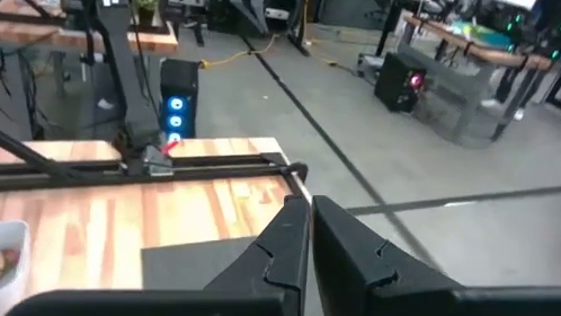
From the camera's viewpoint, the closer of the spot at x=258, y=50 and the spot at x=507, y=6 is the spot at x=507, y=6.
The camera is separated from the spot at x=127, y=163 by eighty-two centimetres.
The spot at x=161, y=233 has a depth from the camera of seventy-three centimetres.
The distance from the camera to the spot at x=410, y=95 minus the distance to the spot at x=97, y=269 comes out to three hundred six centimetres.
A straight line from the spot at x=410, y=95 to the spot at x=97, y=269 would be three hundred fifty-seven centimetres long.
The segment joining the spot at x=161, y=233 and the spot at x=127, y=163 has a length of twenty centimetres.
